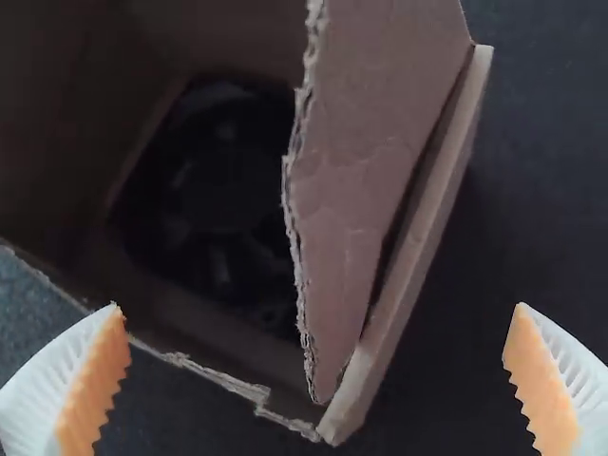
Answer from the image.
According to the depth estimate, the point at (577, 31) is 244 millimeters from the camera.
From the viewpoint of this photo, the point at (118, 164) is 255 millimeters away.
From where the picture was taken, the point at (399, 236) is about 139 millimeters away.
